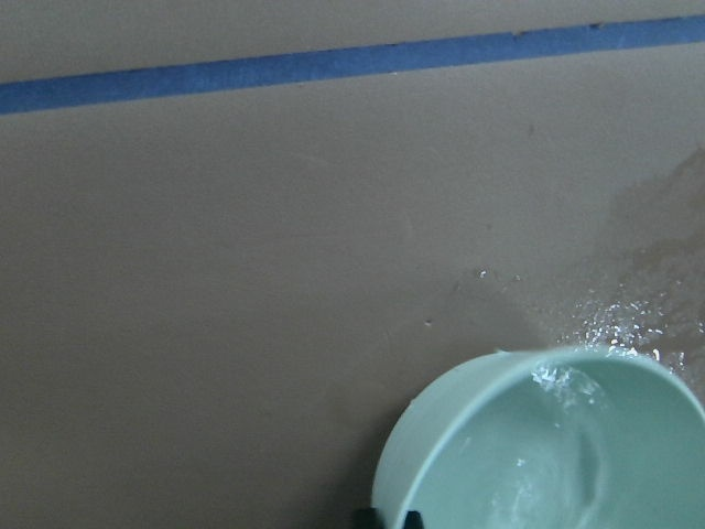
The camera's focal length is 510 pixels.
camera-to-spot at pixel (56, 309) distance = 17.1 cm
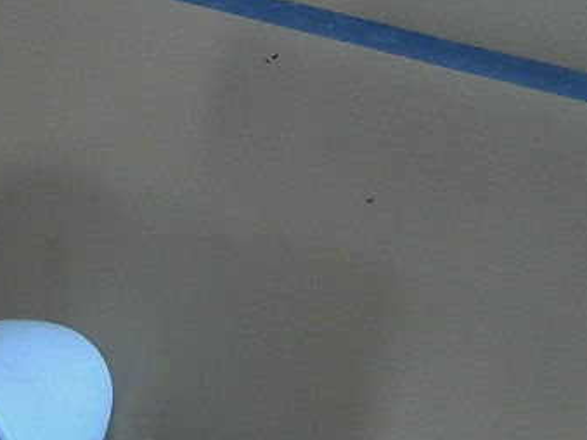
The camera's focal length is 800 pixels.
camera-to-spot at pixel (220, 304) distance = 30.4 cm
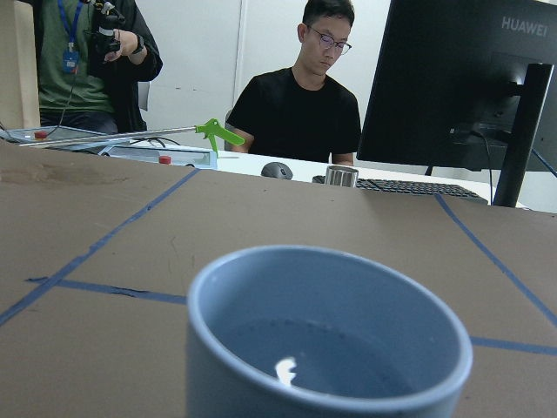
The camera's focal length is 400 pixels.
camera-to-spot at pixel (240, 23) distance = 239.2 cm
